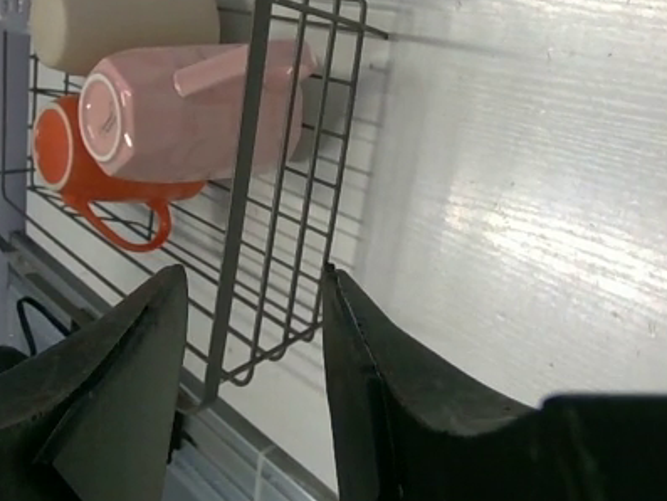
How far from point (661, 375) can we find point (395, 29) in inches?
8.53

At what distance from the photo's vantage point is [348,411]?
95 millimetres

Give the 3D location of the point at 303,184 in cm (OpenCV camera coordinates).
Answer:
(-2.1, -4.4, 43.5)

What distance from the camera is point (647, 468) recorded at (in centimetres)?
3.4

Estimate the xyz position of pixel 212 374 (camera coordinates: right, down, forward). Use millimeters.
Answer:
(-63, 63, 342)

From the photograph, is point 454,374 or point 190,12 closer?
point 454,374

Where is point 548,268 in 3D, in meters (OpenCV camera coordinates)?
(0.103, 0.008, 0.329)

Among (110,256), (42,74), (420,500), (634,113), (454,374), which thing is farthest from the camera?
(42,74)

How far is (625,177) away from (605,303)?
0.058 metres

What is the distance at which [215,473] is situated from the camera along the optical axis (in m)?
0.554

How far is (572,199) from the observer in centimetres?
31.5

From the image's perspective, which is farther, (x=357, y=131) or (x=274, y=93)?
(x=357, y=131)

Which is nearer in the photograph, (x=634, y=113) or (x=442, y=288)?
(x=634, y=113)

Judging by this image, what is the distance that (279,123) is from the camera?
375mm

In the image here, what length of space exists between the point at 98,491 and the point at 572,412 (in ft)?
0.209

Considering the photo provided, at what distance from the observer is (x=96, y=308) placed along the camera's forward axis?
654mm

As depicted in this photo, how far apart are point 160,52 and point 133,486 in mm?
288

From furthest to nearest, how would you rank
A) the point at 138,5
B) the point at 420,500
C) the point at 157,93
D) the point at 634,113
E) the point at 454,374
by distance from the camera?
the point at 138,5
the point at 157,93
the point at 634,113
the point at 454,374
the point at 420,500

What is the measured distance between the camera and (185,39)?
1.359 feet

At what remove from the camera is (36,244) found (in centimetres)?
76.9

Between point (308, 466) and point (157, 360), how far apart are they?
385 mm

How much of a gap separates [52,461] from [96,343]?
0.113 feet

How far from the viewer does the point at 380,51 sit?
14.80 inches
